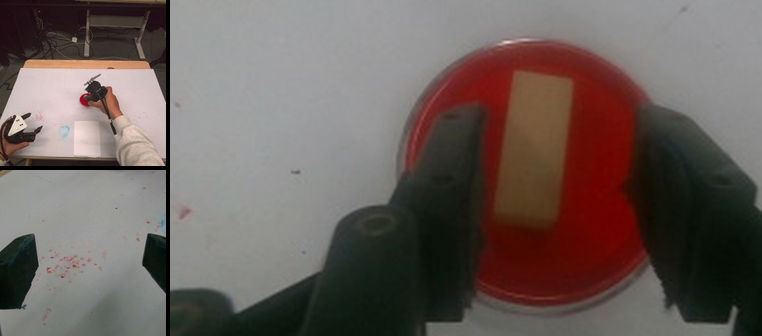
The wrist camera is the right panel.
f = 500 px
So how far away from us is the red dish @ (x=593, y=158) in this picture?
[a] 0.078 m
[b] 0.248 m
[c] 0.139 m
c

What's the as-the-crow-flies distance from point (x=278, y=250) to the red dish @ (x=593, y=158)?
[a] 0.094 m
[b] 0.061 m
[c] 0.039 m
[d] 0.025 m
a

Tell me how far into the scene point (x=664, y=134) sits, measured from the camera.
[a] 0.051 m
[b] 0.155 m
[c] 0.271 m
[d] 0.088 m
d

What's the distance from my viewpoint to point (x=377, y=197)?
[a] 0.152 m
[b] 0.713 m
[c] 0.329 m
a

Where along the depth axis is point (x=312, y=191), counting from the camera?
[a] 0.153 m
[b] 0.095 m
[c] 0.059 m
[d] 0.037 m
a

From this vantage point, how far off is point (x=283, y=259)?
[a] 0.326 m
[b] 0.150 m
b

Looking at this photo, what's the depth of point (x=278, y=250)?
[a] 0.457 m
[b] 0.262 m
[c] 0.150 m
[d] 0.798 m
c

